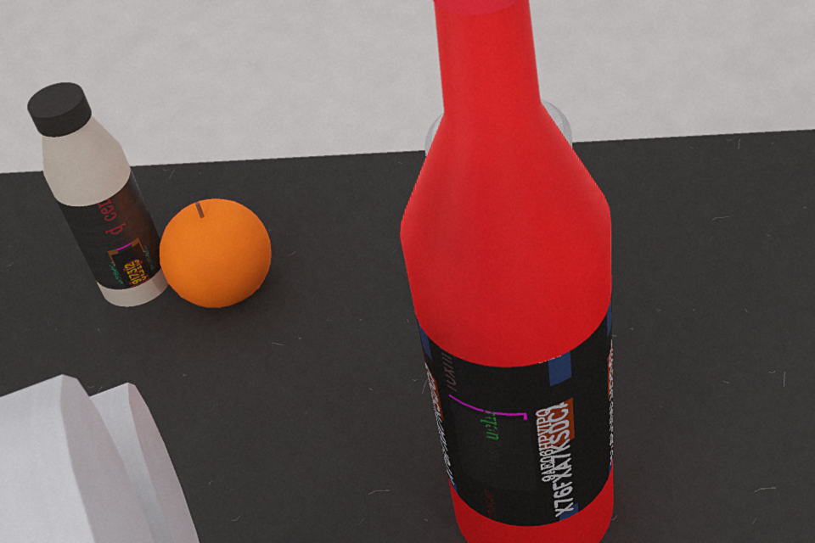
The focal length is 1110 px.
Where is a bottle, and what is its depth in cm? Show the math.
Position in the image: (98, 196)
Opposite edges: (61, 211), (133, 176)
Size in the image = √((133 − 61)² + (211 − 176)²) = 80 px
Physical size ≈ 4.3 cm
Distance = focal length × physical size ÷ size in the image = 1110 × 4.3 ÷ 80 = 59.7 cm
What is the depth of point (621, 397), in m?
0.569
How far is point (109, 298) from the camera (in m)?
0.663
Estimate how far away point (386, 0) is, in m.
2.116
